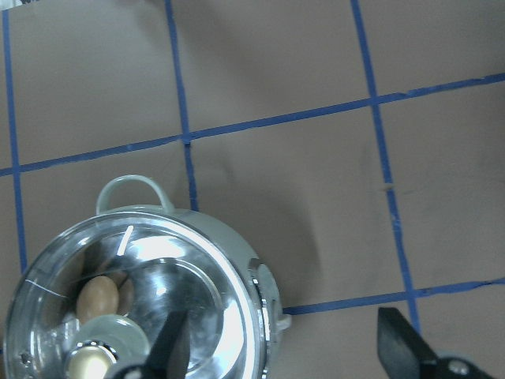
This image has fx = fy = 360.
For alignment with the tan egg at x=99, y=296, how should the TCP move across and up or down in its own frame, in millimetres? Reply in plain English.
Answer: The gripper should go 183 millimetres left and 80 millimetres down.
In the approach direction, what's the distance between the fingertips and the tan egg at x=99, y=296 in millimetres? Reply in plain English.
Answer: Something like 233 millimetres.
